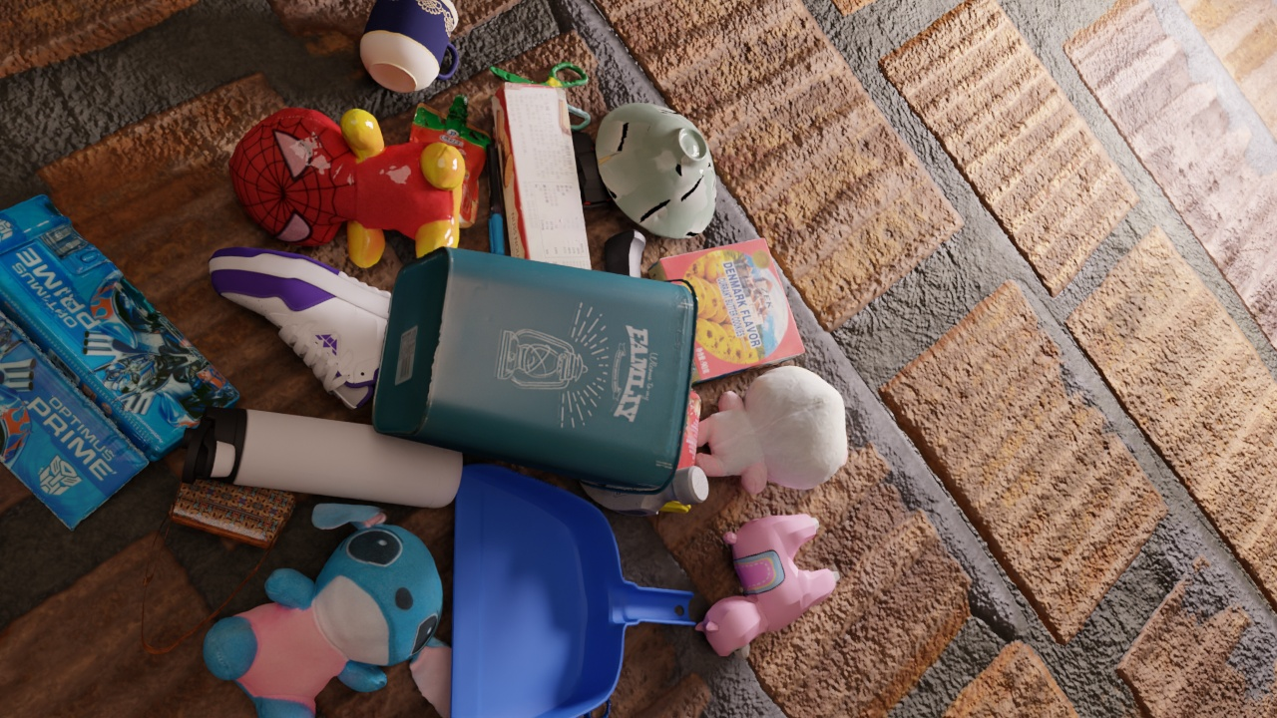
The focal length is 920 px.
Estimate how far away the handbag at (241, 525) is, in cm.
73.2
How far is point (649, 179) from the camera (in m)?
0.99
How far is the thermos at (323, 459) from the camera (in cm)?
78.8
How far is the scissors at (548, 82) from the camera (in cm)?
102.6
